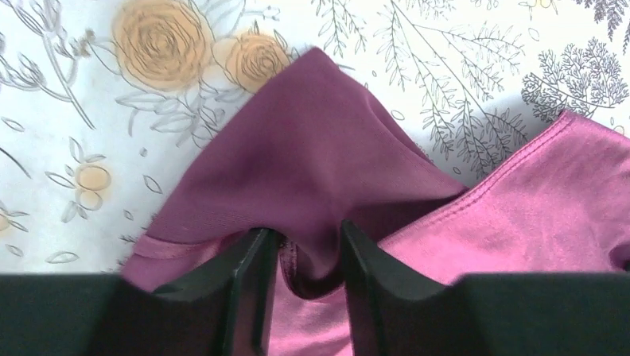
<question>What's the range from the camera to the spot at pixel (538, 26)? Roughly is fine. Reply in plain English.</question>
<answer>The distance between the camera and the spot at pixel (538, 26) comes out to 18 cm.</answer>
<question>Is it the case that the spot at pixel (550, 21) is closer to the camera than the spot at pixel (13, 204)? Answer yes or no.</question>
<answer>No.</answer>
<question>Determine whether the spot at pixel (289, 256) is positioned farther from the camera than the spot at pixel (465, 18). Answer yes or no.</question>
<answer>No.</answer>
